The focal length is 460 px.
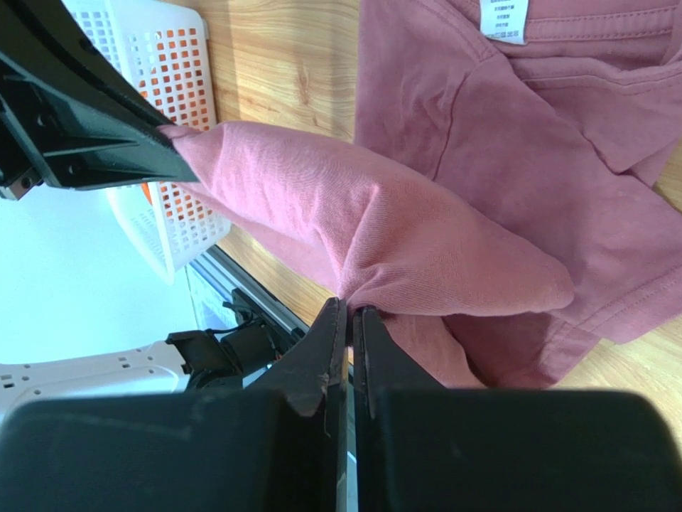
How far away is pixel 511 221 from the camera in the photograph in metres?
0.272

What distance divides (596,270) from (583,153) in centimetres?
6.3

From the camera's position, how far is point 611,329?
24.0 cm

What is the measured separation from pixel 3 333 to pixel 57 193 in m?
0.241

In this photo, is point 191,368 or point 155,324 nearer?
point 191,368

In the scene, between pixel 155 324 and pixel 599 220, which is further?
pixel 155 324

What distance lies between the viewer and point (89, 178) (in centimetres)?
25.2

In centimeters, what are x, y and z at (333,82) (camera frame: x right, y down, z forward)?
(-0.6, -14.2, 37.3)

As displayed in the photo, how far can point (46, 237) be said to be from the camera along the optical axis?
0.711 m

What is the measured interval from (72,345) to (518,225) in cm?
81.0

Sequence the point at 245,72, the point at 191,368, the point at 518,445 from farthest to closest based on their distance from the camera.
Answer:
the point at 191,368 > the point at 245,72 > the point at 518,445

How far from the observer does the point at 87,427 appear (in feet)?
0.108

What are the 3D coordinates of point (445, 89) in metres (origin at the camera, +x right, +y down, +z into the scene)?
(0.063, -0.100, 0.273)

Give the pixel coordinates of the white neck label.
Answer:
(504, 20)

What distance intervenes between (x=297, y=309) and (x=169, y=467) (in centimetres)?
54.8

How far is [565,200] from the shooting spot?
0.806 ft

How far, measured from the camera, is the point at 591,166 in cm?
22.9

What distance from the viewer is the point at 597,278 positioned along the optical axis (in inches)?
9.57
